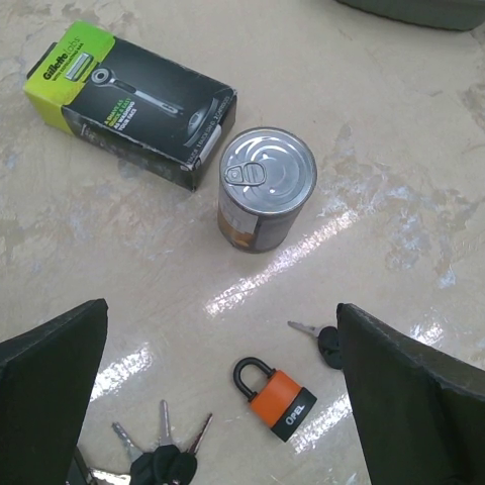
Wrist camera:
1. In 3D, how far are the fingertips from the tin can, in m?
Approximately 0.179 meters.
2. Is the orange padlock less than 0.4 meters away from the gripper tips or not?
Yes.
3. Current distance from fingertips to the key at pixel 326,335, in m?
Approximately 0.236 meters.
